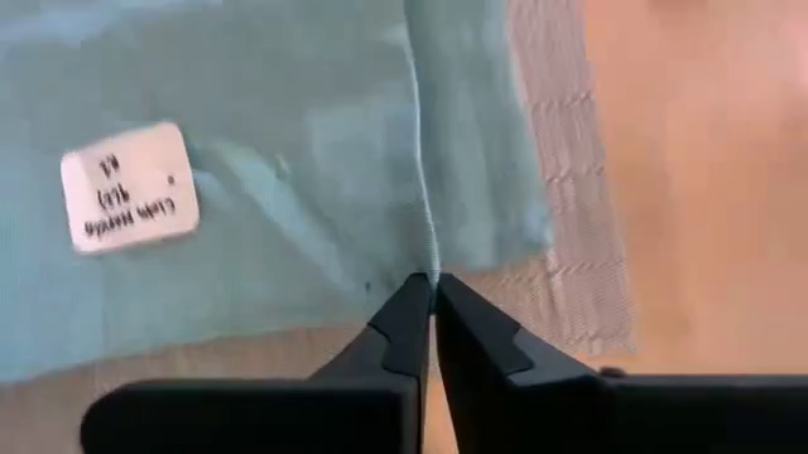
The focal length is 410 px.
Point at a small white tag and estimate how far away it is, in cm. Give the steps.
Position in the image: (128, 180)
Endpoints: (115, 136), (139, 241)
Size in the image = √((139 − 115)² + (241 − 136)²) = 108 px
True size ≈ 3.7 cm
Distance from the camera = focal length × true size / size in the image = 410 × 3.7 / 108 = 14.0 cm
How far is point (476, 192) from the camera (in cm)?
13.5
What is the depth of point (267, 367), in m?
0.143
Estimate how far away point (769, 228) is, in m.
0.130
